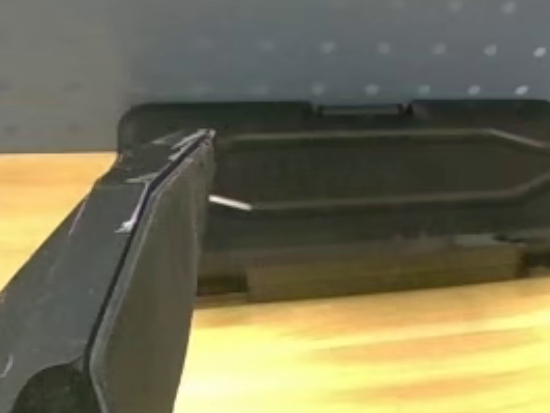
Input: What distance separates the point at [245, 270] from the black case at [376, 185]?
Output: ~6.3 cm
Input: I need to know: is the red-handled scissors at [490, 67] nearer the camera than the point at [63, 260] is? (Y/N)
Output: Red-handled scissors not found
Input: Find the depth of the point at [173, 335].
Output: ~10.5 cm
